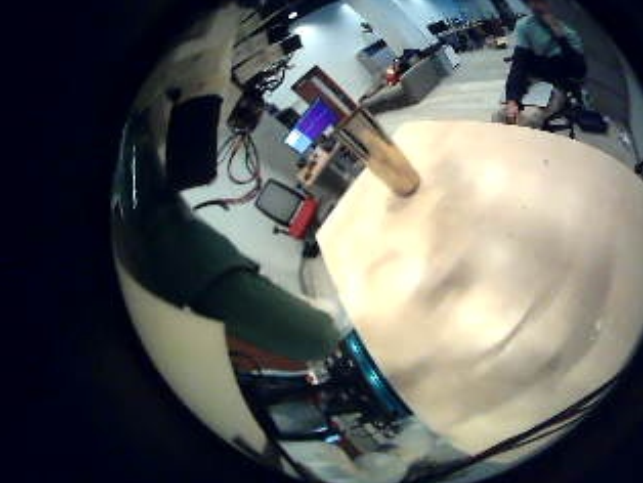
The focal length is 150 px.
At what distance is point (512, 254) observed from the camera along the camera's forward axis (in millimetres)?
130

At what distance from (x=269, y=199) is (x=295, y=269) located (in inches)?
42.11

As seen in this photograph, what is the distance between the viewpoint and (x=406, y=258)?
1.131 feet

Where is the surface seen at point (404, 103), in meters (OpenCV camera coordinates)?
(1.330, -2.654, 1.883)

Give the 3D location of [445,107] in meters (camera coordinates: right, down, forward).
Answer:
(1.425, -1.746, 1.029)

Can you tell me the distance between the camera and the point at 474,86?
63.7 cm

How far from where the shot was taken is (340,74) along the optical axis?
2409 mm

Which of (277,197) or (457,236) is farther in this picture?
(277,197)

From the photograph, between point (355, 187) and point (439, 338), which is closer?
point (439, 338)

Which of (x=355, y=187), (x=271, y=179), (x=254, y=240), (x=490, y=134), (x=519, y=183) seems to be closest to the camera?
(x=519, y=183)

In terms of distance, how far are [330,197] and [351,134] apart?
93.61 inches

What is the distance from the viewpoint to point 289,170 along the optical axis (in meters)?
2.364

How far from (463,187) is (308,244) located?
218.2 centimetres

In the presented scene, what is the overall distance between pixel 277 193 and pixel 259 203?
258mm

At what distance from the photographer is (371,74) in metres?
2.379

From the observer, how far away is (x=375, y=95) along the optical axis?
7.325 ft

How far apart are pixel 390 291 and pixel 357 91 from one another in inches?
177.18

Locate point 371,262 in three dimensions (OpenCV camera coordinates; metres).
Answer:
(0.143, 0.067, 0.442)

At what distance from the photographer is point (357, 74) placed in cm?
239.7

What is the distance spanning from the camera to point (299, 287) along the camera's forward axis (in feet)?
7.777

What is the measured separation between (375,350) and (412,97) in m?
3.078

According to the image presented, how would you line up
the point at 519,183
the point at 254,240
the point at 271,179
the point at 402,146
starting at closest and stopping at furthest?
the point at 519,183 < the point at 402,146 < the point at 271,179 < the point at 254,240

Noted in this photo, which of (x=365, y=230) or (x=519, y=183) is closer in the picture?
(x=519, y=183)
